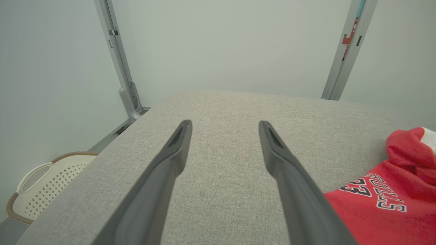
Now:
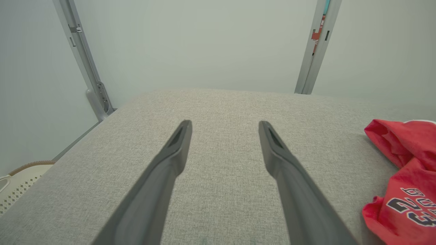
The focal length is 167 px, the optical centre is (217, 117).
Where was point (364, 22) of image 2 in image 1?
[400, 27]
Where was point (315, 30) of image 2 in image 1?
[346, 35]
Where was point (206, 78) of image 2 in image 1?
[232, 81]
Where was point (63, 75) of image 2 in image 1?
[101, 74]
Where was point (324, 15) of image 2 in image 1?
[357, 18]
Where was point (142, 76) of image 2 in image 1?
[170, 77]
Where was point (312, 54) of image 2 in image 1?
[342, 59]
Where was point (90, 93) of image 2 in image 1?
[123, 91]
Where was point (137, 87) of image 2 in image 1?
[165, 87]
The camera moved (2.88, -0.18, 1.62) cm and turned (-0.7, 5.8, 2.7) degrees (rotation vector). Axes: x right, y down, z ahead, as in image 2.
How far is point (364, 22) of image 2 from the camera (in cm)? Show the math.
Match in image 1: (400, 27)
Lens distortion: too large to triangulate
Estimated depth ≈ 56.8 cm
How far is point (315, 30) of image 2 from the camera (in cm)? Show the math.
Match in image 1: (346, 35)
Lens distortion: small
With the camera's turn undone = (346, 35) rotated by (0.7, -5.8, -2.7) degrees = (318, 33)
Disparity in x = 318 − 315 = 3 px, too small to triangulate
Estimated depth ≈ 60.8 cm
